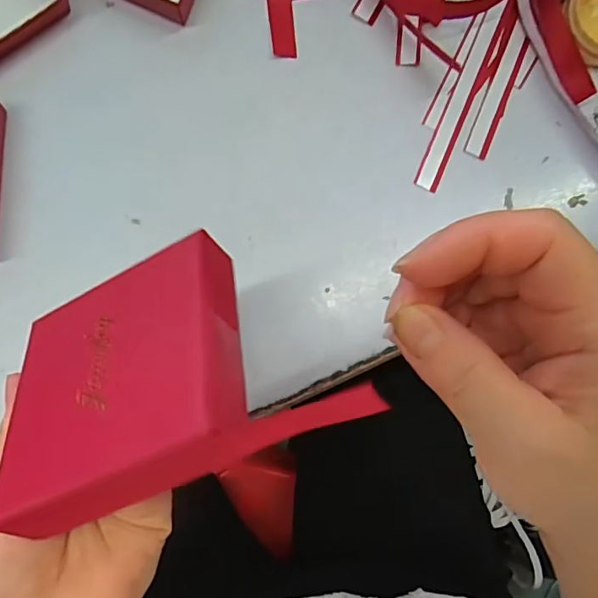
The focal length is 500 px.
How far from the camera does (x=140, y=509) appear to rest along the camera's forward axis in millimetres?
194

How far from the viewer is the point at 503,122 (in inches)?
13.61

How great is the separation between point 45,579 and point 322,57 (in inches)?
12.75

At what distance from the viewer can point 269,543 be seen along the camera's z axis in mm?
467

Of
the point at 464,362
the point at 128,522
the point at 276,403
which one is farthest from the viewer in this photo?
the point at 276,403

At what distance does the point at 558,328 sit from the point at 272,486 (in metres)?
0.407

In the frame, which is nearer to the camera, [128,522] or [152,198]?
[128,522]

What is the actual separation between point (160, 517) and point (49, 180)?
0.702ft

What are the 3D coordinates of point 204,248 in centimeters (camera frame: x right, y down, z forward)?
(-3.5, -1.8, 19.7)

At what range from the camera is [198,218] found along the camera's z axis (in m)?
0.319

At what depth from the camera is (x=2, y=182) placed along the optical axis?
31.0 cm

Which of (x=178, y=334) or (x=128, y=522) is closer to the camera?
(x=178, y=334)

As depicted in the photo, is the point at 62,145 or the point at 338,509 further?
the point at 338,509

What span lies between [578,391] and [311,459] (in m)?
0.387

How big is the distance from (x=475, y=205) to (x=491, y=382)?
0.225m

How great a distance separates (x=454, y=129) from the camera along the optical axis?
341 mm

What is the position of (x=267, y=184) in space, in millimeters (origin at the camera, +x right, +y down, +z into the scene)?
(-19, -71, 329)

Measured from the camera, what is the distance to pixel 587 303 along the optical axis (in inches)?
5.06

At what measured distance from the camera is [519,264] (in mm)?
131

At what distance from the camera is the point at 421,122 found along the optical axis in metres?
0.340

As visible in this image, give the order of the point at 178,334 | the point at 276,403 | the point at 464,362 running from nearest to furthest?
the point at 464,362 → the point at 178,334 → the point at 276,403

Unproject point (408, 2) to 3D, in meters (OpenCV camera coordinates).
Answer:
(0.073, -0.192, 0.346)

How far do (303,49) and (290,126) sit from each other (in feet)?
0.168
